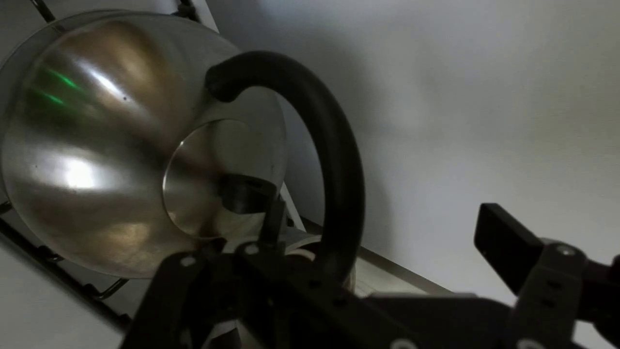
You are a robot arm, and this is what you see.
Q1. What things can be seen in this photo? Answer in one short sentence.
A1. A shiny metal kettle with a black handle sits on a stove beside a pale wall, with black gripper parts in front.

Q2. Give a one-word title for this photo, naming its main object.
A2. Kettle

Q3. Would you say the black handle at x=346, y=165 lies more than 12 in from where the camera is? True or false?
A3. false

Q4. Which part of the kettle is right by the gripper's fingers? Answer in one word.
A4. Handle

